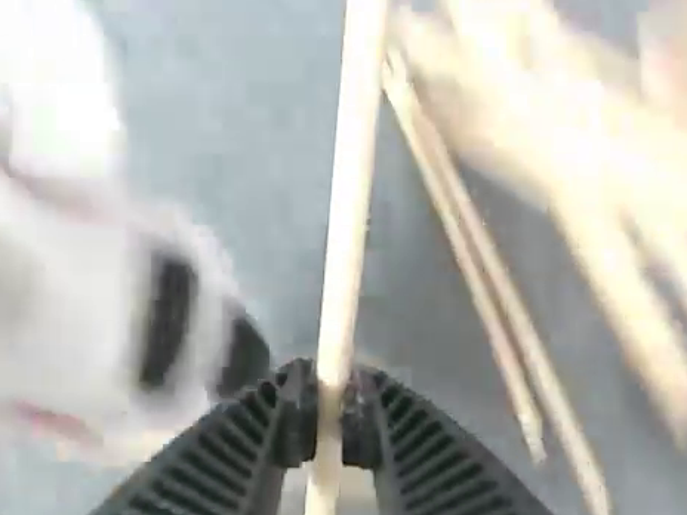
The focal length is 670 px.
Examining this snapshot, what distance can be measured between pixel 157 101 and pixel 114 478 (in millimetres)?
179

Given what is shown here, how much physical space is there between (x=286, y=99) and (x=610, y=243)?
0.532 ft

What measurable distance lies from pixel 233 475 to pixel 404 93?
237 millimetres

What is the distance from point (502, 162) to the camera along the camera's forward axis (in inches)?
11.06

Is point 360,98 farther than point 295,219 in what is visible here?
No

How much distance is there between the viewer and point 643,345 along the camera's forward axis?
0.246 meters

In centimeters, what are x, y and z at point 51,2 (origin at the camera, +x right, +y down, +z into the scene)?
(-15.9, -13.9, 37.7)

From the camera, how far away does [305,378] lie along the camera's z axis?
0.124 metres

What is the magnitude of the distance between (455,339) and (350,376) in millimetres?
145

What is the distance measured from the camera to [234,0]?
1.135ft

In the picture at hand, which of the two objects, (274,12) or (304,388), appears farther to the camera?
(274,12)

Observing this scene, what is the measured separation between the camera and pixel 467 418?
25.7 centimetres

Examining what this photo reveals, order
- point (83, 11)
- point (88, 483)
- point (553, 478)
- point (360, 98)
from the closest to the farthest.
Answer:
1. point (360, 98)
2. point (553, 478)
3. point (88, 483)
4. point (83, 11)

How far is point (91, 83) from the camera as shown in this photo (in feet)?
1.161

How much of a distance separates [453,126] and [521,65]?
0.129ft

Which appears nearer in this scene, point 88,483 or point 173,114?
point 88,483

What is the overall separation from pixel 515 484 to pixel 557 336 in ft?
0.568

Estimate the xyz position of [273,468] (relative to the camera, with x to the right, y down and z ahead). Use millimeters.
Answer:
(-11, 33, 105)

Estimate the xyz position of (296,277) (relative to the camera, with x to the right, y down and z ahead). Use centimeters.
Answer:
(-2.0, 0.9, 29.3)

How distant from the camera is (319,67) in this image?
0.322 metres

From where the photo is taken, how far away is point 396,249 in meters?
0.285

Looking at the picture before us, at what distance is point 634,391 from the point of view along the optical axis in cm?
24.5

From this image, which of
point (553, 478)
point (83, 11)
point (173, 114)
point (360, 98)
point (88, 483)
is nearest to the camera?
point (360, 98)
